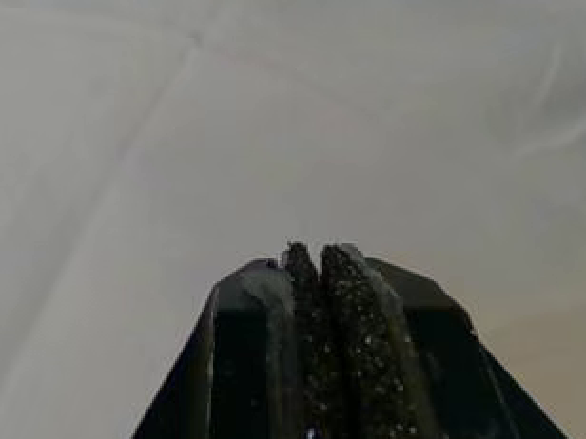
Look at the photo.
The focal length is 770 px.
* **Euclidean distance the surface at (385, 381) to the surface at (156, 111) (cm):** 10.5
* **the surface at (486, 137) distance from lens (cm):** 16.2
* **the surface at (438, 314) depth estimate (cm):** 8.0
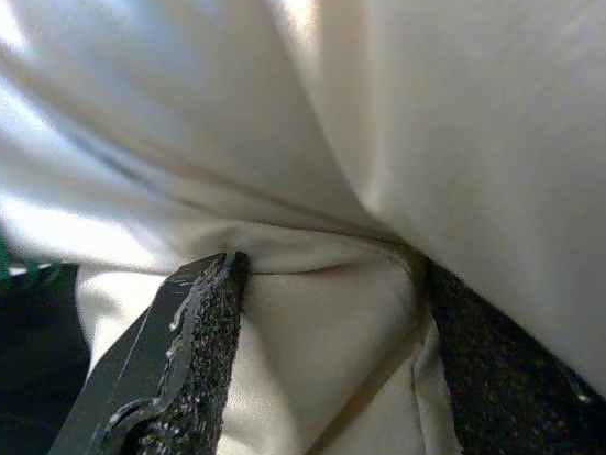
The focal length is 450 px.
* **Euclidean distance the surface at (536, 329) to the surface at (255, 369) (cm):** 5.5
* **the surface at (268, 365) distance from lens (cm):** 9.4
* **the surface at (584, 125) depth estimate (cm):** 6.2
